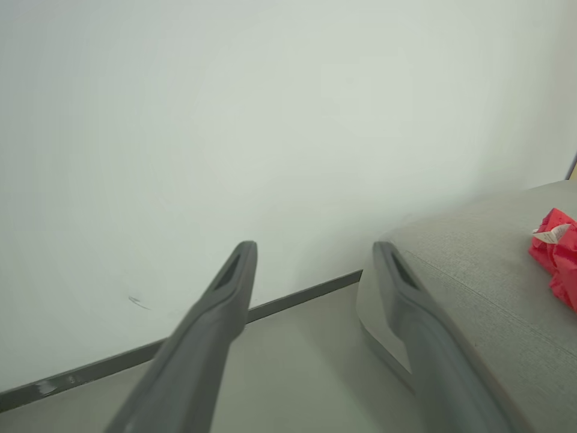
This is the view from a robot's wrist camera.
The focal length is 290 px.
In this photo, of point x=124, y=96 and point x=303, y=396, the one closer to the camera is point x=124, y=96.
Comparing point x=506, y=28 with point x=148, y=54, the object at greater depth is point x=506, y=28.
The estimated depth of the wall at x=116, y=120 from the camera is 54.2 centimetres.
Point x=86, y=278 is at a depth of 61.2 centimetres.
